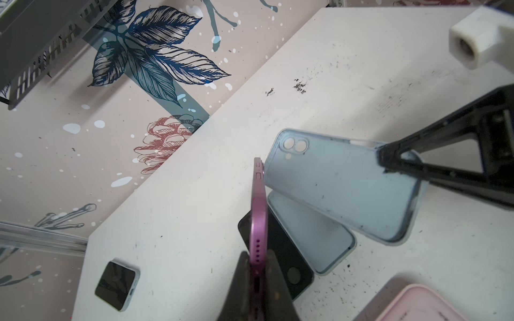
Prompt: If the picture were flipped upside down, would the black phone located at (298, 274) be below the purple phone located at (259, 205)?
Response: no

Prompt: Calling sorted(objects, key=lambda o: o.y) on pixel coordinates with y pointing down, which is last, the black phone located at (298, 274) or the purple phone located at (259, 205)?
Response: the black phone

